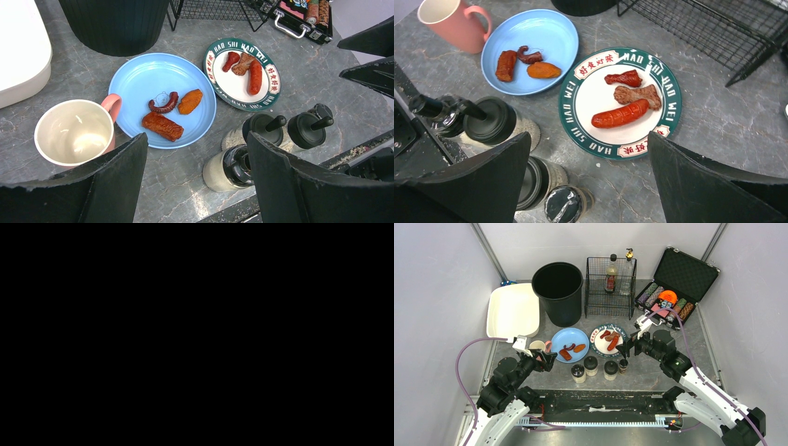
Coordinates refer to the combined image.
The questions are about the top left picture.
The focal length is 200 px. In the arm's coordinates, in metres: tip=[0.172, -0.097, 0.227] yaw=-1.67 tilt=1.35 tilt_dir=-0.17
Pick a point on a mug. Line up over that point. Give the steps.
Mug: pixel (74, 132)
Going straight down, the gripper lands at: (160, 178)
Offset right in the image ≈ -0.134 m
Offset up in the image ≈ 0.053 m
Image right, in the arm's axes = (cos(yaw), sin(yaw)) = (cos(-1.67), sin(-1.67)) = (-0.099, -0.995)
Image up, in the arm's axes = (-sin(yaw), cos(yaw)) = (0.995, -0.099)
Move = offset right * image right + offset up * image up = -0.134 * (-0.099, -0.995) + 0.053 * (0.995, -0.099) = (0.066, 0.128) m
Target = tip + move = (0.172, -0.097) + (0.066, 0.128) = (0.238, 0.031) m
Length of the move = sqrt(0.066^2 + 0.128^2) = 0.144 m
Lined up already (within 0.02 m)? 0.144 >= 0.02, so no
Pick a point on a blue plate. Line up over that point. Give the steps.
Blue plate: pixel (153, 76)
Going straight down, the gripper lands at: (160, 178)
Offset right in the image ≈ -0.031 m
Offset up in the image ≈ 0.194 m
Image right, in the arm's axes = (cos(yaw), sin(yaw)) = (cos(-1.67), sin(-1.67)) = (-0.099, -0.995)
Image up, in the arm's axes = (-sin(yaw), cos(yaw)) = (0.995, -0.099)
Move = offset right * image right + offset up * image up = -0.031 * (-0.099, -0.995) + 0.194 * (0.995, -0.099) = (0.196, 0.012) m
Target = tip + move = (0.172, -0.097) + (0.196, 0.012) = (0.368, -0.085) m
Length of the move = sqrt(0.196^2 + 0.012^2) = 0.196 m
Lined up already (within 0.02 m)? 0.196 >= 0.02, so no
